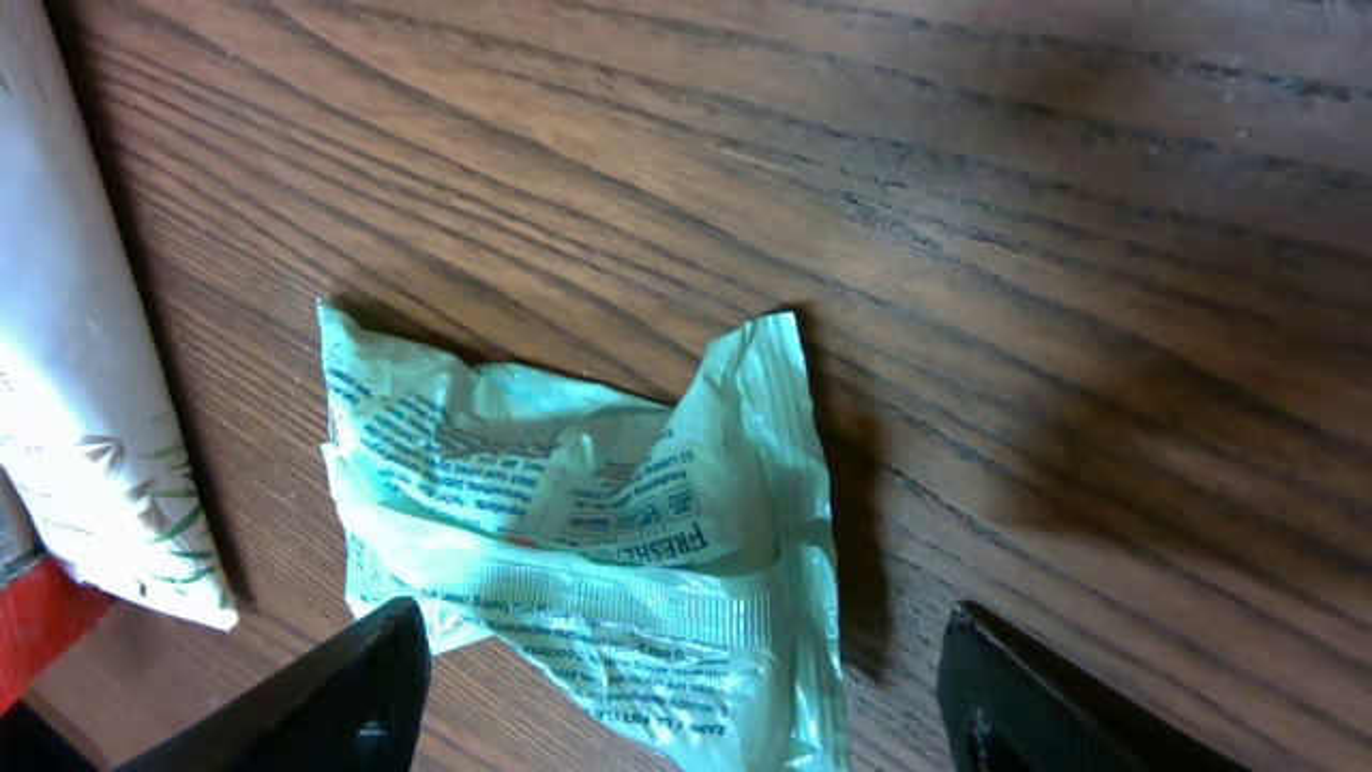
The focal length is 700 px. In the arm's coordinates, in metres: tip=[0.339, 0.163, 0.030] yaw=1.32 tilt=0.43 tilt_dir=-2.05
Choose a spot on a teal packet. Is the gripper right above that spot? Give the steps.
Teal packet: at (592, 524)
Going straight down, the gripper lands at: (696, 612)
Error right in the image ≈ -0.018 m
Error up in the image ≈ 0.008 m
Image right, in the arm's axes = (cos(yaw), sin(yaw)) = (cos(1.32), sin(1.32)) = (0.248, 0.969)
Image up, in the arm's axes = (-sin(yaw), cos(yaw)) = (-0.969, 0.248)
Move = error right × image right + error up × image up = -0.018 × (0.248, 0.969) + 0.008 × (-0.969, 0.248) = (-0.012, -0.015) m
New position = tip + move = (0.339, 0.163) + (-0.012, -0.015) = (0.327, 0.148) m
Length of the move = √((-0.012)² + (-0.015)²) = 0.019 m
Lined up (within 0.02 m)? 0.019 < 0.02, so yes
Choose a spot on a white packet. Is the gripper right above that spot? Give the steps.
White packet: at (93, 453)
Going straight down, the gripper lands at: (696, 612)
Error right in the image ≈ -0.175 m
Error up in the image ≈ -0.014 m, after correcting for the viewing angle (in raw pixels, the point is above the landing spot)
Image right, in the arm's axes = (cos(yaw), sin(yaw)) = (cos(1.32), sin(1.32)) = (0.248, 0.969)
Image up, in the arm's axes = (-sin(yaw), cos(yaw)) = (-0.969, 0.248)
Move = error right × image right + error up × image up = -0.175 × (0.248, 0.969) + (-0.014) × (-0.969, 0.248) = (-0.030, -0.173) m
New position = tip + move = (0.339, 0.163) + (-0.030, -0.173) = (0.309, -0.010) m
Length of the move = √((-0.030)² + (-0.173)²) = 0.176 m
Lined up (within 0.02 m)? 0.176 ≥ 0.02, so no
